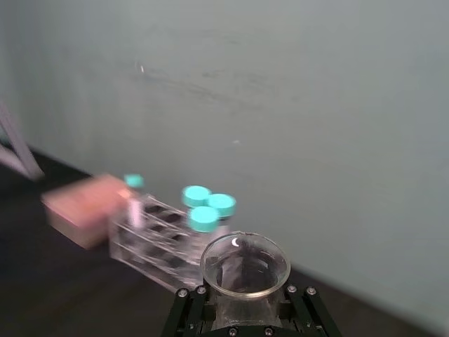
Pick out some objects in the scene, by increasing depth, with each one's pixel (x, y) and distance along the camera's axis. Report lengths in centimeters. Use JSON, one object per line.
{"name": "tube with teal cap", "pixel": [203, 221], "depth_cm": 30.1}
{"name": "tube with teal cap", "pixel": [224, 203], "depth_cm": 33.4}
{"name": "tube with teal cap", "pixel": [193, 196], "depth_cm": 34.2}
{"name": "tube with teal cap", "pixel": [135, 182], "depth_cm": 36.5}
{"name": "pink box", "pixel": [82, 210], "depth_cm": 40.5}

